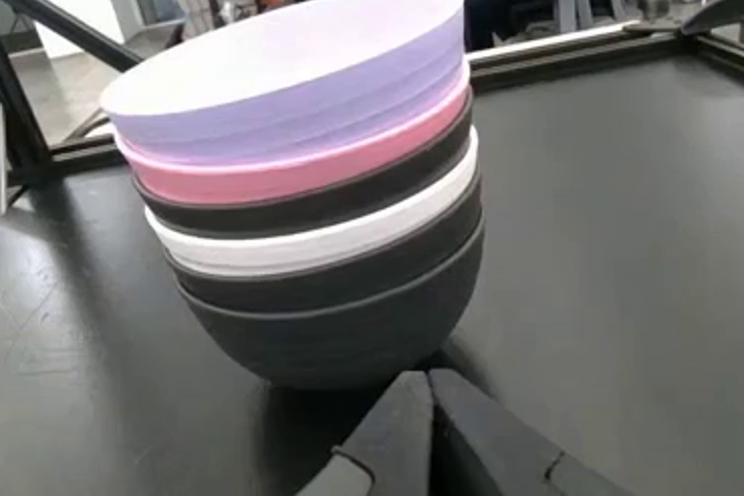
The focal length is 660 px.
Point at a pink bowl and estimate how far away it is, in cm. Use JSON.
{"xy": [249, 182], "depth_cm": 23.1}
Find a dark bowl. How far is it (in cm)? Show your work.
Location: (343, 345)
Endpoints: (221, 347), (471, 292)
Apparent size = √((471 - 221)² + (347 - 292)²) = 256 px
Real size ≈ 11.3 cm
Distance from the camera = focal length · real size / apparent size = 660 · 11.3 / 256 = 29.1 cm
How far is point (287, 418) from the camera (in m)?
0.324
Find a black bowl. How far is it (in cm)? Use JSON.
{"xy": [321, 208], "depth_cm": 23.7}
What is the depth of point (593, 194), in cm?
46.9
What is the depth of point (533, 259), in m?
0.410
